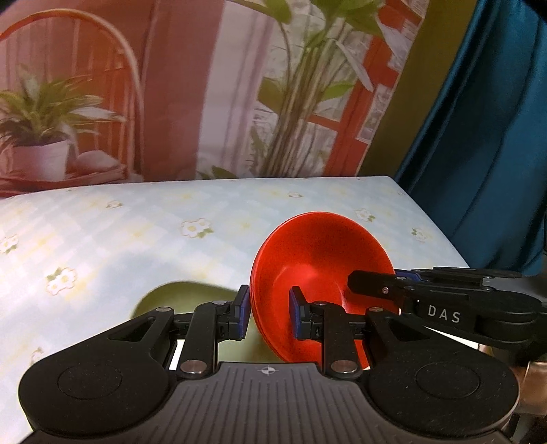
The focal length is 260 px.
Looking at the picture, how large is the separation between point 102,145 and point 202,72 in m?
0.229

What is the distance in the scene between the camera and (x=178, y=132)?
436 millimetres

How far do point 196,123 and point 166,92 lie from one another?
0.086m

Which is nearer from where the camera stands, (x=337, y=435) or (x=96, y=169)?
(x=337, y=435)

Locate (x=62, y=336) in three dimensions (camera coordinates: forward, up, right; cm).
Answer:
(19.4, -11.8, -22.6)

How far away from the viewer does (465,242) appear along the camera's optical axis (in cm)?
47.0

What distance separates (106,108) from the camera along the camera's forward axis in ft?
1.121

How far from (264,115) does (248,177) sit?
0.149 meters

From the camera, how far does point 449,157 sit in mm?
525

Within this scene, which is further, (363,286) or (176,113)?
(176,113)

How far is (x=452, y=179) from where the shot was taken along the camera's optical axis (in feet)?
1.672

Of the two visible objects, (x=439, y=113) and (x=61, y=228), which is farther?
(x=439, y=113)

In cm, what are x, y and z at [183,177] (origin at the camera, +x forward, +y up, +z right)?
(51.4, 11.1, -18.0)

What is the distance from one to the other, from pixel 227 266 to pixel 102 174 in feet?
1.115

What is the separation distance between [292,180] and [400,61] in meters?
0.374

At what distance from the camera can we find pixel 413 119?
0.616 m

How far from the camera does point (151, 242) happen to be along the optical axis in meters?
0.321

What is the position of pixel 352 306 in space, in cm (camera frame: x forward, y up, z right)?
(20.3, -6.5, 7.1)

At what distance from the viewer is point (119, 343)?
2.51 inches

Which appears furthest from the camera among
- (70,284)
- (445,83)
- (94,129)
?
(445,83)

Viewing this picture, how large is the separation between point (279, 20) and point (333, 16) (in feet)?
0.337

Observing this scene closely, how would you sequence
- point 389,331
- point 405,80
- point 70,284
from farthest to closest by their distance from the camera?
point 405,80
point 70,284
point 389,331

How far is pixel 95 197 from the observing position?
0.351 meters
